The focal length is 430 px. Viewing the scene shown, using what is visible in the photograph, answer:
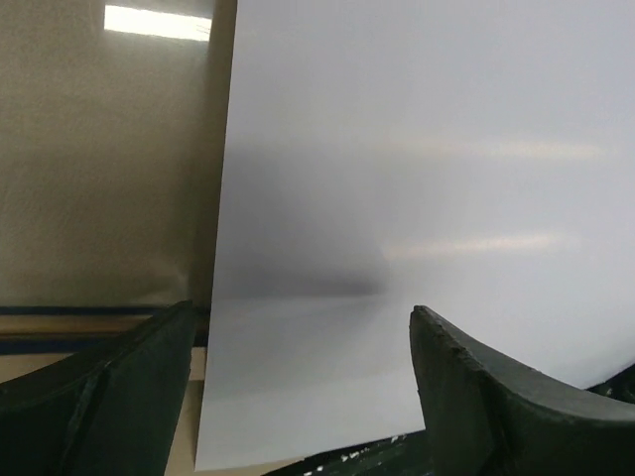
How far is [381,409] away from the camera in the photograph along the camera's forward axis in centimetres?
25.3

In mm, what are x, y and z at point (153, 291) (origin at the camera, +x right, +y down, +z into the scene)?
(-61, 20, 158)

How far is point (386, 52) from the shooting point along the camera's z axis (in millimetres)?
165

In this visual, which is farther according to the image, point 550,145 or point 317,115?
point 550,145

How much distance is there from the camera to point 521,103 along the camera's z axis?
0.207m

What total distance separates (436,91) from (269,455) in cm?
19.9

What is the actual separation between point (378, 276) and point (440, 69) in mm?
97

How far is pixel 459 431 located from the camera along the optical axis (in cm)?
9.4

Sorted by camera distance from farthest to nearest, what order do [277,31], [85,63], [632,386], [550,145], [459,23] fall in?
1. [632,386]
2. [550,145]
3. [459,23]
4. [277,31]
5. [85,63]

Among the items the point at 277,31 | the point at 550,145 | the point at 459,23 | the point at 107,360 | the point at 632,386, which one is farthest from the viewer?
the point at 632,386

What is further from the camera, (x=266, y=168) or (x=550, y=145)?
(x=550, y=145)

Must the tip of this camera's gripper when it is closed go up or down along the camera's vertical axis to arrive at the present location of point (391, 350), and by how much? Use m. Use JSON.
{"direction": "down", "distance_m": 0.037}

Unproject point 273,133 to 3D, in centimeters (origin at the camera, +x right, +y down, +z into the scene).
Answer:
(-1.6, -3.8, 15.7)

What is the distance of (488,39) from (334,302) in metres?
0.136

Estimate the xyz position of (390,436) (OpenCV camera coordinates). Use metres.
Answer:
(0.048, 0.132, 0.279)

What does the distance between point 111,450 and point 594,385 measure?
464 mm

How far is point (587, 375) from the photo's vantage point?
379 millimetres

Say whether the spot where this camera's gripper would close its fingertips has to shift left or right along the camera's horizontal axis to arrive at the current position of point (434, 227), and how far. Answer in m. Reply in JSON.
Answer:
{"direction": "right", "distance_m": 0.063}

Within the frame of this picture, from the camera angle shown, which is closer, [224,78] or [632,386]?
[224,78]

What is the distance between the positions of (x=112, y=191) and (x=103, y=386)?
7.4 cm

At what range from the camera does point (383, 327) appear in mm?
224

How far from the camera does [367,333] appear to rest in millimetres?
220

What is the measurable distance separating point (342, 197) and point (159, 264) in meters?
0.078

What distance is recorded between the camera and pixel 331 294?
198 mm

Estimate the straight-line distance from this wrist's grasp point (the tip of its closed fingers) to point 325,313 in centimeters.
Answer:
5.5

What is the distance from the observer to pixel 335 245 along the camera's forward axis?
0.620 ft

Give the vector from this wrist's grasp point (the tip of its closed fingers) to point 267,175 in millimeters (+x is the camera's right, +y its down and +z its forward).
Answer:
(-14, -49, 14)
